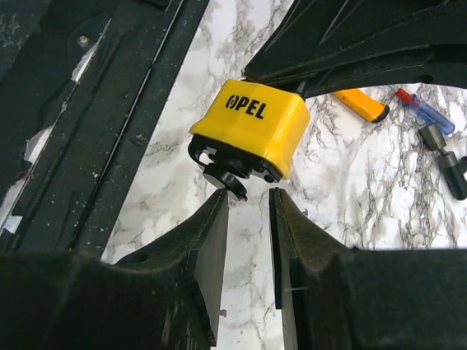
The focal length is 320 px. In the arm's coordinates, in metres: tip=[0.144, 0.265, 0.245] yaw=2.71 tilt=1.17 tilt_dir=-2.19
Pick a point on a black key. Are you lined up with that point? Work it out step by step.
Black key: at (224, 179)
Spot straight below the gripper: (249, 198)
Error right in the picture ≈ -0.014 m
Error up in the picture ≈ 0.007 m
Picture right, in the arm's axes = (cos(yaw), sin(yaw)) = (cos(2.71), sin(2.71)) = (-0.908, 0.418)
Picture up, in the arm's axes = (-sin(yaw), cos(yaw)) = (-0.418, -0.908)
Move = error right × picture right + error up × picture up = -0.014 × (-0.908, 0.418) + 0.007 × (-0.418, -0.908) = (0.010, -0.012) m
New position = tip + move = (0.144, 0.265) + (0.010, -0.012) = (0.154, 0.253) m
Distance to move = √(0.010² + (-0.012)²) = 0.016 m
Lined up (within 0.02 m)? 0.016 < 0.02, so yes
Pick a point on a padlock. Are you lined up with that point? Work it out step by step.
Padlock: at (250, 128)
Spot straight below the gripper: (249, 198)
Error right in the picture ≈ -0.007 m
Error up in the picture ≈ 0.027 m
Picture right, in the arm's axes = (cos(yaw), sin(yaw)) = (cos(2.71), sin(2.71)) = (-0.908, 0.418)
Picture up, in the arm's axes = (-sin(yaw), cos(yaw)) = (-0.418, -0.908)
Move = error right × picture right + error up × picture up = -0.007 × (-0.908, 0.418) + 0.027 × (-0.418, -0.908) = (-0.005, -0.027) m
New position = tip + move = (0.144, 0.265) + (-0.005, -0.027) = (0.139, 0.238) m
Distance to move = √((-0.005)² + (-0.027)²) = 0.027 m
Lined up (within 0.02 m)? 0.027 ≥ 0.02, so no
